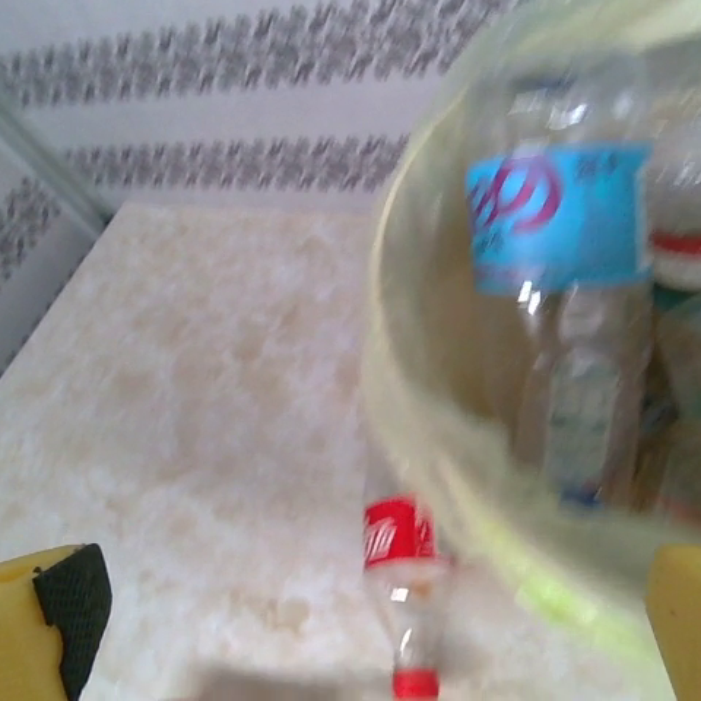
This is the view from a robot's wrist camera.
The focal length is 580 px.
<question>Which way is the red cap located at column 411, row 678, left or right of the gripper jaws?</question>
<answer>That's right.</answer>
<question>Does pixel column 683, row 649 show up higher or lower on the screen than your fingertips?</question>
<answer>Pixel column 683, row 649 is lower in the image.</answer>
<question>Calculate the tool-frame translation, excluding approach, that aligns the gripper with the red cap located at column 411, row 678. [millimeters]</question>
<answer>The gripper should go 24 mm to the right and 269 mm down.</answer>
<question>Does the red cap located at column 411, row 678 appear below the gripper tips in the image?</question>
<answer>Yes.</answer>
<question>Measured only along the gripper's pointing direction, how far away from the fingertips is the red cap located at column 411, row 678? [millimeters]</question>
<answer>Approximately 169 mm.</answer>
